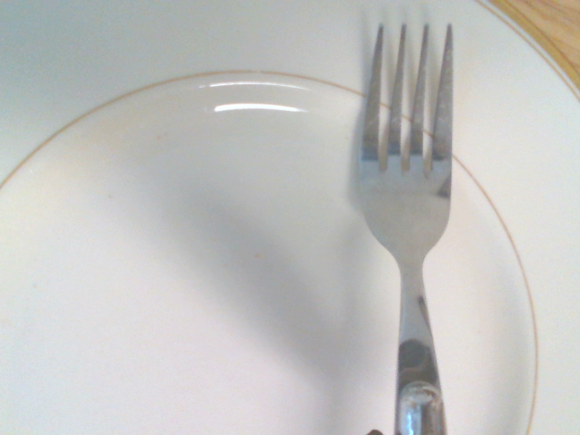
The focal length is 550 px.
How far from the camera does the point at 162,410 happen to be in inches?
6.07

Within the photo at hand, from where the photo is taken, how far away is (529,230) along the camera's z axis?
0.159 metres

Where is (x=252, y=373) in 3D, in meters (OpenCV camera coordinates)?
(-0.011, 0.046, 0.159)

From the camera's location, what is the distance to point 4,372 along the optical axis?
0.480 ft

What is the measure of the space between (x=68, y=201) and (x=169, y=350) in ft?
0.161

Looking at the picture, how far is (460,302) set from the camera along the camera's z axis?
0.546 feet

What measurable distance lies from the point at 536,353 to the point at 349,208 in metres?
0.070

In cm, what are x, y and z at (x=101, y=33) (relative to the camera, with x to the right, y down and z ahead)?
(-4.9, -4.7, 14.4)

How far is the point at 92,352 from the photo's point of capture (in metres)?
0.151

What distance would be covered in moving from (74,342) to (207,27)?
0.302 ft

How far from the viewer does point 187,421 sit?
0.155 metres

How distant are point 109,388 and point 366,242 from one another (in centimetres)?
8.3

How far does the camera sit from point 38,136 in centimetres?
14.7

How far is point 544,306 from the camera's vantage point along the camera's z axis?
0.530 feet

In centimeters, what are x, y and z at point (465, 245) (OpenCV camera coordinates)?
(5.2, 1.0, 16.4)

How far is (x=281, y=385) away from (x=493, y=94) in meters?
0.102

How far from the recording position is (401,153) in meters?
0.158

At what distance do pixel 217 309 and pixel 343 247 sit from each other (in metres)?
0.041
